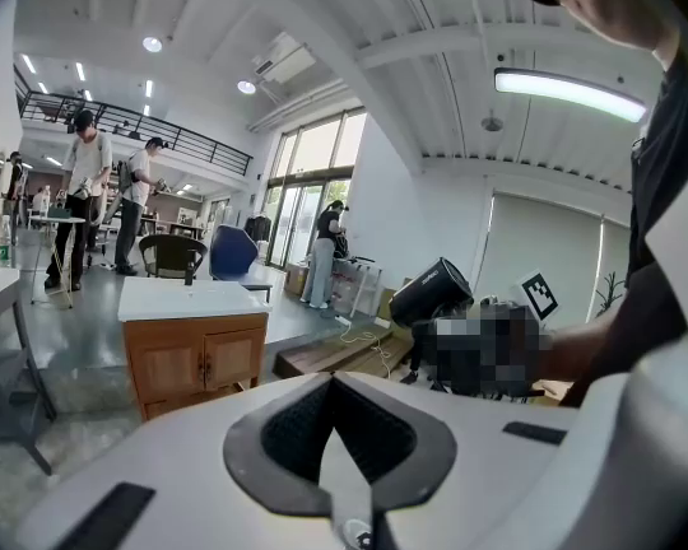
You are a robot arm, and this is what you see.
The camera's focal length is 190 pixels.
Between the spot at pixel (268, 267) and the spot at pixel (405, 250), which is further from where the shot was taken?

the spot at pixel (268, 267)

What is the depth value of the spot at pixel (482, 220)? Round it.

2.3 m

Does the spot at pixel (404, 195) lie farther from the camera than the spot at pixel (301, 149)? Answer yes or no.

no

In terms of depth, which comes first from the camera: the spot at pixel (336, 237) or the spot at pixel (223, 259)?

the spot at pixel (223, 259)

